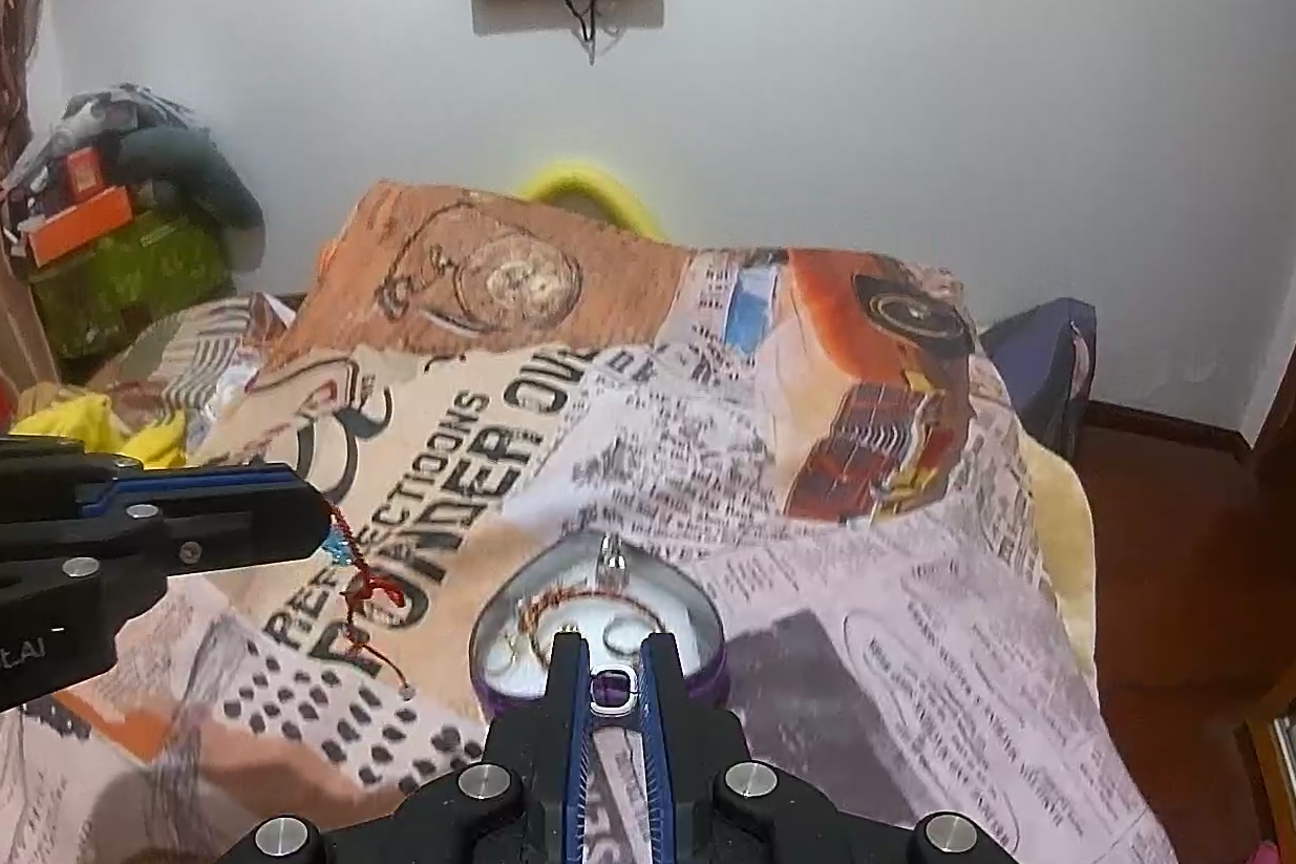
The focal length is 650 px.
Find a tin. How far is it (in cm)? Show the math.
Pixel: (697, 616)
Edges: (473, 626), (716, 613)
Span in the image = √((716 − 473)² + (626 − 613)²) = 243 px
Real span ≈ 9.8 cm
Distance from the camera = focal length × real span / span in the image = 650 × 9.8 / 243 = 26.2 cm
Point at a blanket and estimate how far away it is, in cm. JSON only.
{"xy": [886, 622], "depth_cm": 27.4}
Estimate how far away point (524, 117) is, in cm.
125.0
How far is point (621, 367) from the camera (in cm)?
44.8
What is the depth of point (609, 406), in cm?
40.5
